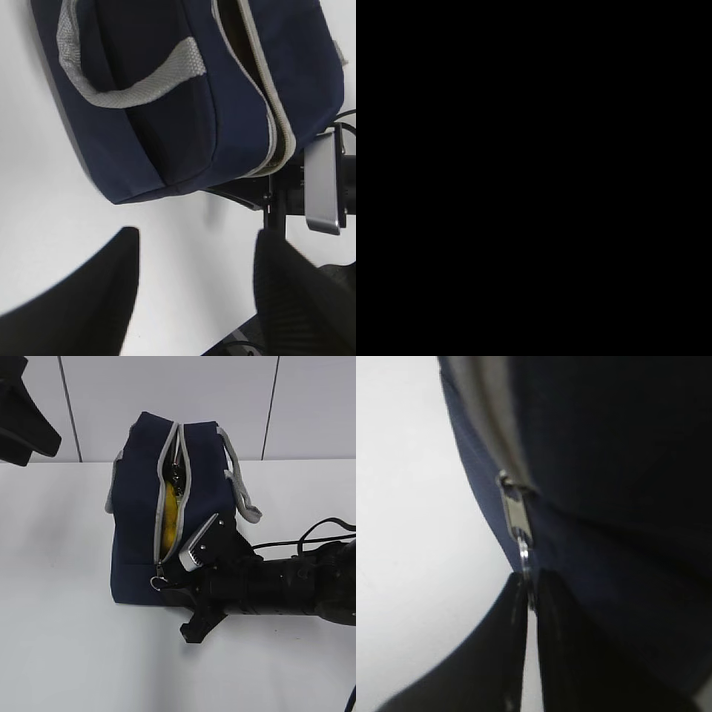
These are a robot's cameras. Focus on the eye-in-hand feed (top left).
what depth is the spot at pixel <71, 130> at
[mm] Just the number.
372
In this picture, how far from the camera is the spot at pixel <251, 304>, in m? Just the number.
0.430
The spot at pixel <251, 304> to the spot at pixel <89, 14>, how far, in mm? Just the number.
347
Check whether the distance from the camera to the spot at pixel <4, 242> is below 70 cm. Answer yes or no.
yes
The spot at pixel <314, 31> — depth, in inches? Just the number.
8.7
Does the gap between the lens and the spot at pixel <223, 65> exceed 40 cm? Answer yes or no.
no
